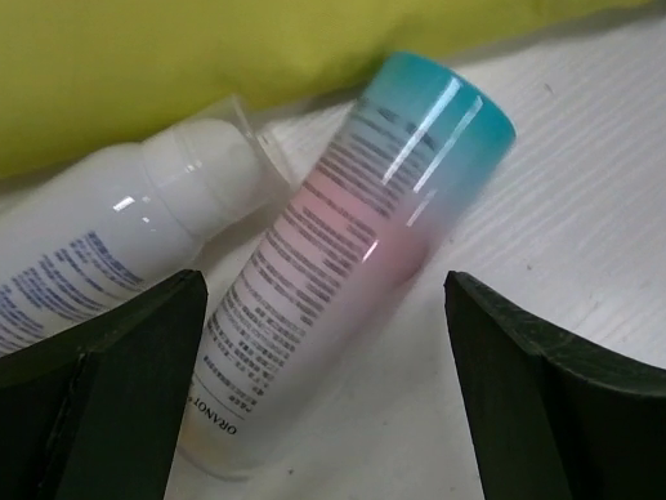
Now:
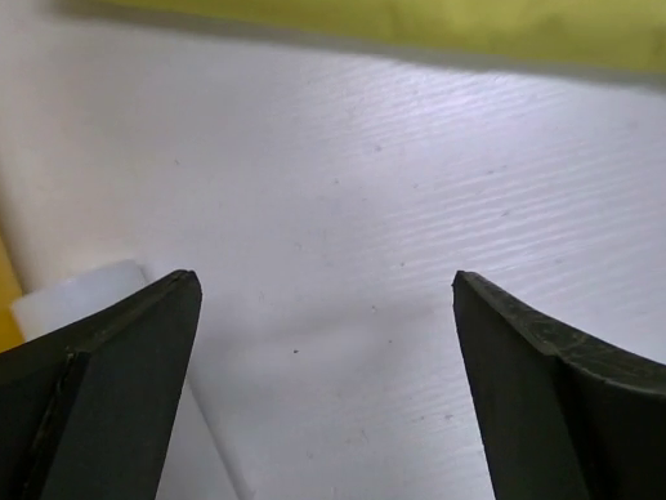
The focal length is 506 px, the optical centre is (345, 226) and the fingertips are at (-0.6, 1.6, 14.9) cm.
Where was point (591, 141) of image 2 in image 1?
[514, 120]
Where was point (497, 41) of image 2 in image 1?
[359, 64]
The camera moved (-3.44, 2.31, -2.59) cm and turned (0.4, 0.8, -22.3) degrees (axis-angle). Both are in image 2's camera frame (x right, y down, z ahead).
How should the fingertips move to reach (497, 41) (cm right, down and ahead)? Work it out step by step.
Same point in image 1: (359, 64)
Lens distortion: small
Corrected for the turn = (359, 64) rotated by (-0.4, -0.8, 22.3) degrees = (412, 84)
Disparity in x = 412 - 497 = -85 px
Pixels from centre = 412 - 345 = 67 px
Depth = (focal length * move right - pixels from centre * move ahead) / disparity = (506 * (-3.44) - 67 * (-2.59)) / (-85) = (-1740.64 - (-173.53)) / (-85) = -1567.11 / (-85) = 18.4 cm
Right of the camera = (x - centre x) * depth / focal length = (497 - 345) * 18.4 / 506 = 5.5 cm
Down from the camera = (y - centre y) * depth / focal length = (41 - 226) * 18.4 / 506 = -6.7 cm
From the fingertips = (right, down, depth) - fingertips = (5.5, -6.7, 18.4) - (-0.6, 1.6, 14.9) = (6.1, -8.3, 3.5) cm
Is that point where the fingertips would close? no
